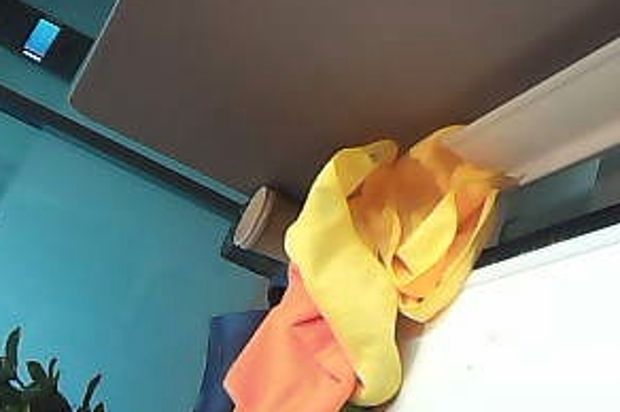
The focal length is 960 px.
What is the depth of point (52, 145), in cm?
308.8
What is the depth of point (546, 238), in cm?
67.1
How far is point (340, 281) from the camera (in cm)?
76.8
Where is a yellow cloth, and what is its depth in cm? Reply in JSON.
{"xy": [387, 234], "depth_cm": 80.5}
